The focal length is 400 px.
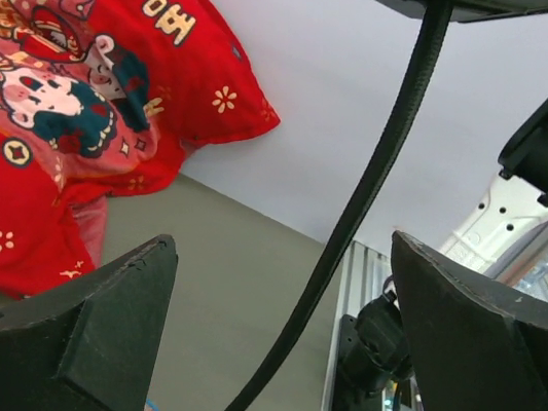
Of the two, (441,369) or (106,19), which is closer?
(441,369)

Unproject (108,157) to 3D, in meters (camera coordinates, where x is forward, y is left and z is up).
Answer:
(0.594, 0.245, 0.071)

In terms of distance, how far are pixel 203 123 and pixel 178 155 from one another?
90 mm

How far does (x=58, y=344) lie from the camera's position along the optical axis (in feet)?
0.246

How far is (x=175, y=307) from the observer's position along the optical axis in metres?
0.530

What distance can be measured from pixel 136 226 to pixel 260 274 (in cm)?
20.8

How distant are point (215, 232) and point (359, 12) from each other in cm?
42.7

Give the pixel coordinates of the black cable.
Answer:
(376, 164)

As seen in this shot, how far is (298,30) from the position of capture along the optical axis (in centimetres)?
65.8

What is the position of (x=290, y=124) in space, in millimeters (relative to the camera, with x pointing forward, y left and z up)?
(739, -30, 149)

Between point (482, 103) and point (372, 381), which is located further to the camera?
point (482, 103)

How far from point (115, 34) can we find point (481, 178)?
0.643 metres

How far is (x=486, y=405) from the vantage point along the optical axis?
8.0 cm

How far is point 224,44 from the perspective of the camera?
2.137 feet

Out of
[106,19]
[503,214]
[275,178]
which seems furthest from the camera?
[275,178]

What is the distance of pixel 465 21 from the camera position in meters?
0.130

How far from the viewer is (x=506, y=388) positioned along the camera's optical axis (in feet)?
0.237

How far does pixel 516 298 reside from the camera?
0.085 m
